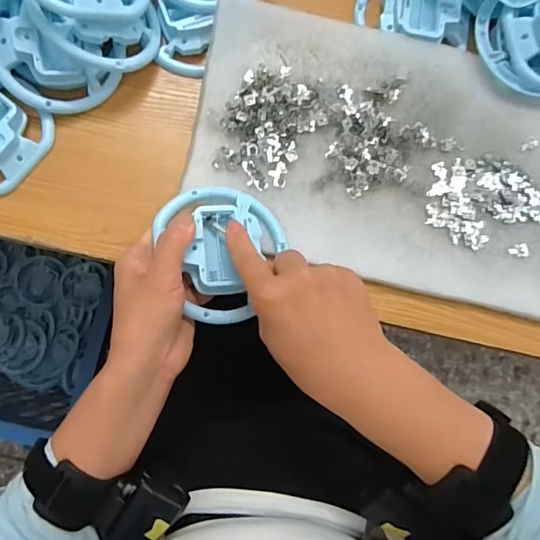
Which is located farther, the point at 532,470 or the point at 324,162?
the point at 324,162

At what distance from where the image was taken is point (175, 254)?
299mm

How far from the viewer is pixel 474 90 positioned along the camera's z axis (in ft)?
1.322

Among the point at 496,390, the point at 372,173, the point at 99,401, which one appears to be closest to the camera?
the point at 99,401

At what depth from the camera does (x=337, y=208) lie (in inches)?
14.59

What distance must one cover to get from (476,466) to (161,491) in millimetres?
187

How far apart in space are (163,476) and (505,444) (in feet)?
0.689

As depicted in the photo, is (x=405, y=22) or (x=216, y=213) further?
(x=405, y=22)

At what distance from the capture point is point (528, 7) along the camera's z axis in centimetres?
40.2

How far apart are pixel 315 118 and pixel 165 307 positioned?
19.8 cm

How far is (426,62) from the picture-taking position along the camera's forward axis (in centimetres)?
39.9

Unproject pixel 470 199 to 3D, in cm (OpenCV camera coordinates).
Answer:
(15.7, -5.6, 37.8)

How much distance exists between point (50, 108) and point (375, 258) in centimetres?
28.2

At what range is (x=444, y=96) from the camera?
0.397 meters

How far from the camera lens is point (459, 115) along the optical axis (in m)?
0.395

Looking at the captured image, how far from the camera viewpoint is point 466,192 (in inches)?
14.93

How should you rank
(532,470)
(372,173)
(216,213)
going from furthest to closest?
(372,173) > (216,213) > (532,470)

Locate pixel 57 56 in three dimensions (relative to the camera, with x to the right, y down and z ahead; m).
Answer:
(-0.162, -0.162, 0.342)

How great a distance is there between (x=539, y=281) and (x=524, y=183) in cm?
7.9

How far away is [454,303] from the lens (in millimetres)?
369

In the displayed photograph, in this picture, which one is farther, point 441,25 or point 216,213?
point 441,25

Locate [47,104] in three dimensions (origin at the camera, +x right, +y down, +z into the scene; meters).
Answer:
(-0.176, -0.130, 0.354)

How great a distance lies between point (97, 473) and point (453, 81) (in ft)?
1.326
